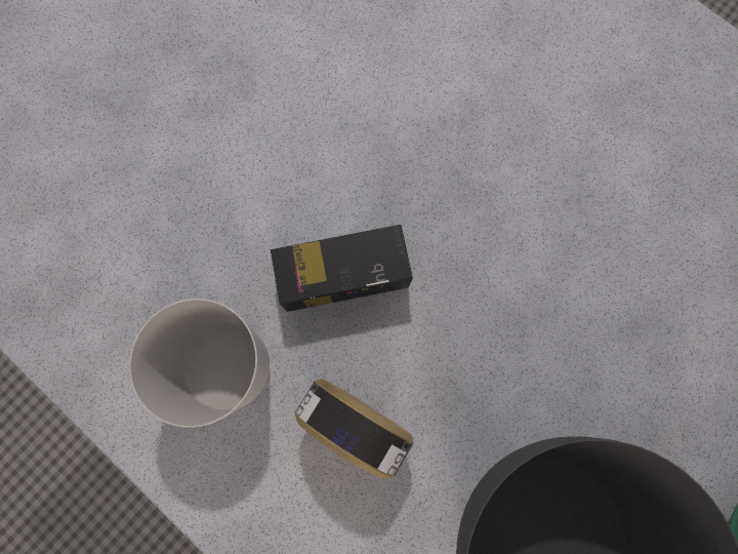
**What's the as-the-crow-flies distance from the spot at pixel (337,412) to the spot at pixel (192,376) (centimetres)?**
14.8 centimetres

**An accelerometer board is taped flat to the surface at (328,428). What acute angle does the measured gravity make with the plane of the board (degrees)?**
69°

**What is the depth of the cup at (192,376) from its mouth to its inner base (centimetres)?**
8.6 centimetres

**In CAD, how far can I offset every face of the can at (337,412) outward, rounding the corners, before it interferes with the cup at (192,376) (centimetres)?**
3.2 centimetres

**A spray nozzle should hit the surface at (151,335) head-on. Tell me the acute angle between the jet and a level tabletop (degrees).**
4°

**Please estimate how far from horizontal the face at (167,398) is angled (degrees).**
86°

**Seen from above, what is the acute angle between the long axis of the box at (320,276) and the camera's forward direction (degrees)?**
77°

